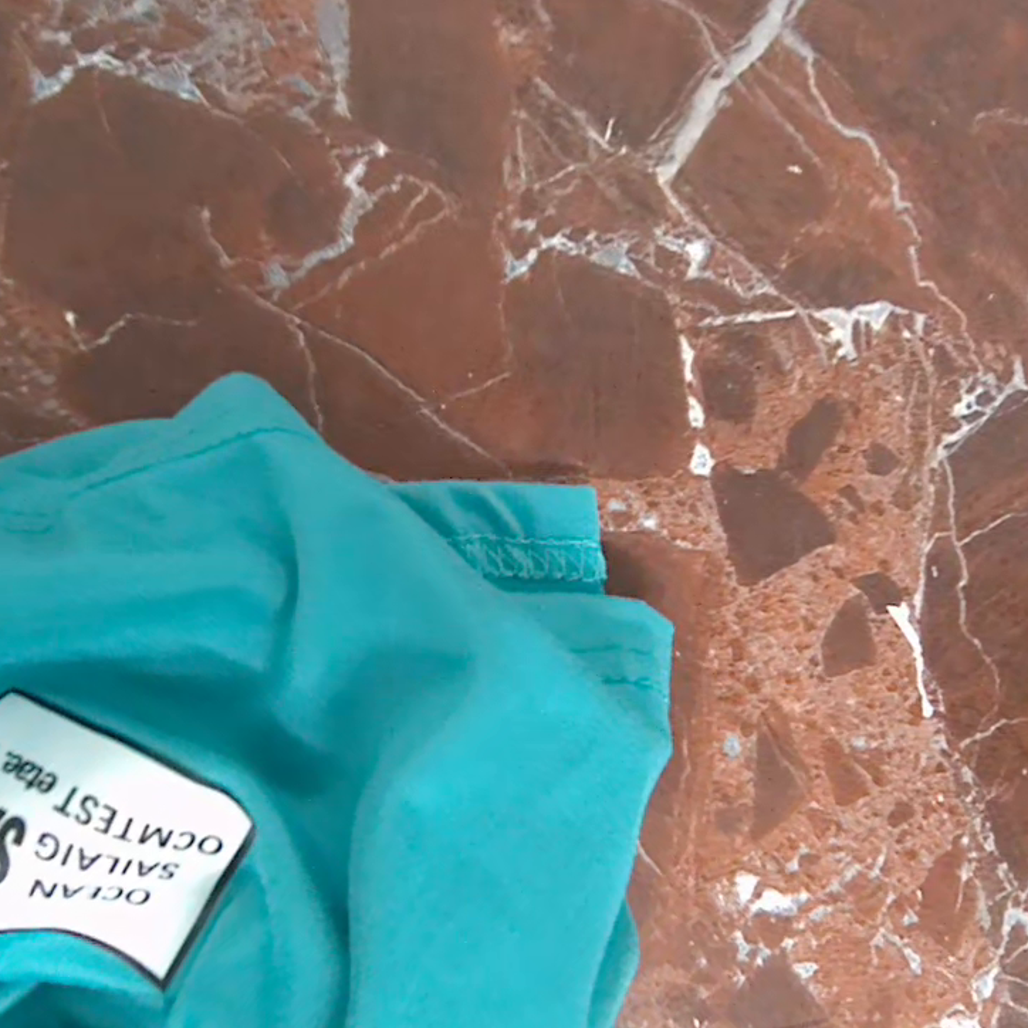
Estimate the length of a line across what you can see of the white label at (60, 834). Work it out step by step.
Actual size ≈ 3.0 cm
Edges: (12, 931), (111, 735)
Size in the image = sqrt((111 - 12)^2 + (931 - 735)^2) = 220 px
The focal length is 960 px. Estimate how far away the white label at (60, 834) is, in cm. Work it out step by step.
Distance = focal length * actual size / size in the image = 960 * 3.0 / 220 = 13.1 cm
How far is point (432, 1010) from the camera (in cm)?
12.3
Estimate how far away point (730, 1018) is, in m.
0.21
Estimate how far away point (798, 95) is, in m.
0.21
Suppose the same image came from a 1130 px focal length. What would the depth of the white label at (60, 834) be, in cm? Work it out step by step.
Distance = focal length * actual size / size in the image = 1130 * 3.0 / 220 = 15.4 cm
